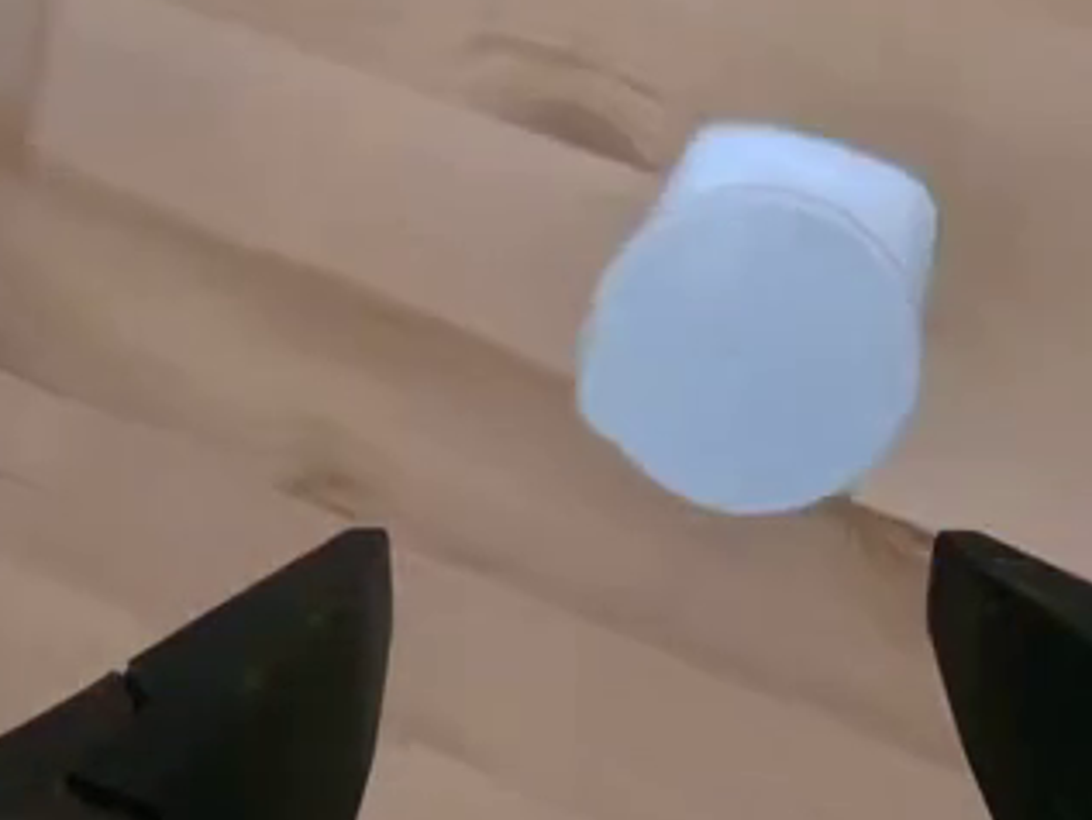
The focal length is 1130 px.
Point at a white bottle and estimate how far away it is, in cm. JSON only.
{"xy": [759, 318], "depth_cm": 13.0}
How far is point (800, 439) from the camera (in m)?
0.132
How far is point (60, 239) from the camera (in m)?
0.248
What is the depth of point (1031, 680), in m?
0.088
